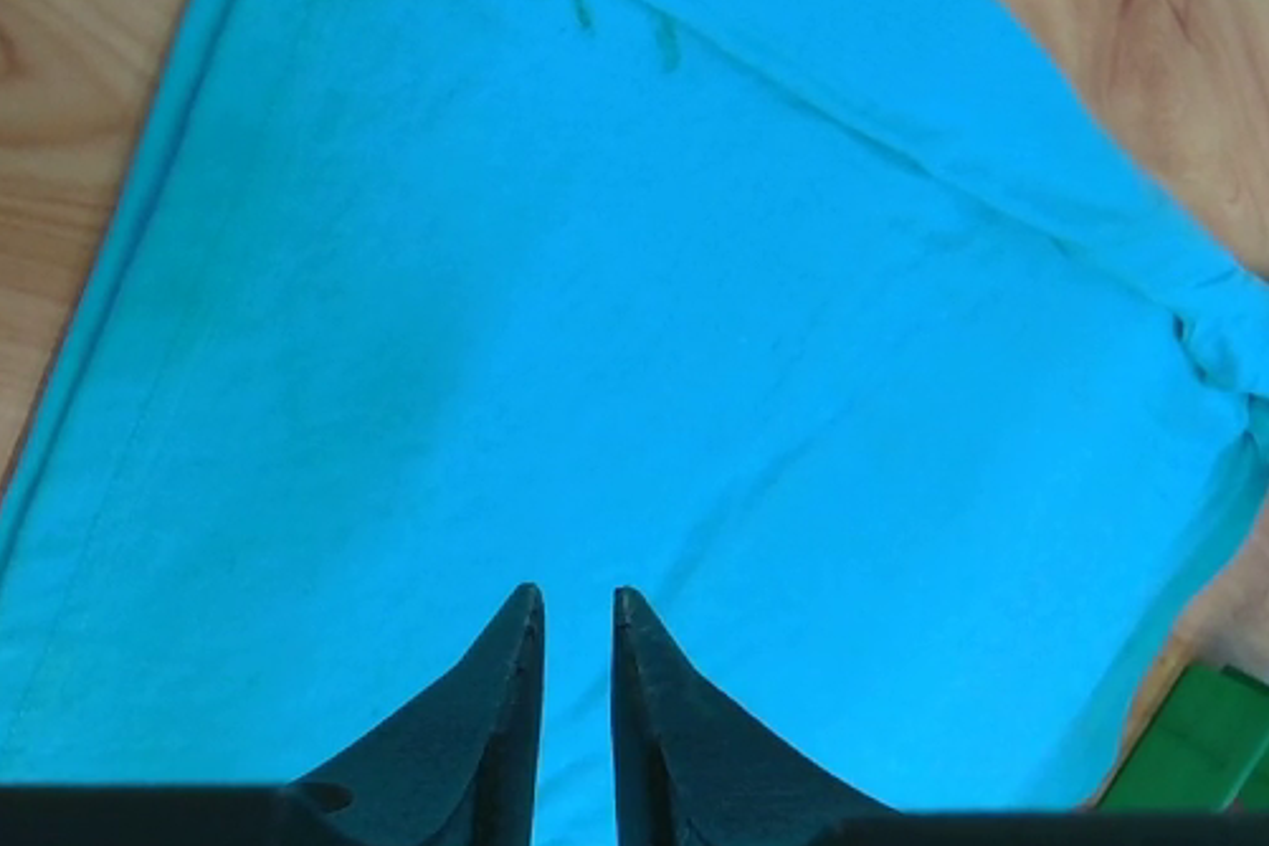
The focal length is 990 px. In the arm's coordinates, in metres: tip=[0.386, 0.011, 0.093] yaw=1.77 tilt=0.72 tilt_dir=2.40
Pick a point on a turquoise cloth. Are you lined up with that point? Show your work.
Turquoise cloth: pixel (611, 226)
Going straight down, the gripper lands at: (352, 434)
Error right in the image ≈ 0.066 m
Error up in the image ≈ 0.036 m
Image right, in the arm's axes = (cos(yaw), sin(yaw)) = (cos(1.77), sin(1.77)) = (-0.198, 0.980)
Image up, in the arm's axes = (-sin(yaw), cos(yaw)) = (-0.980, -0.198)
Move = error right × image right + error up × image up = 0.066 × (-0.198, 0.980) + 0.036 × (-0.980, -0.198) = (-0.048, 0.058) m
Target = tip + move = (0.386, 0.011) + (-0.048, 0.058) = (0.338, 0.069) m
Length of the move = √((-0.048)² + 0.058²) = 0.075 m
Lined up (within 0.02 m)? 0.075 ≥ 0.02, so no
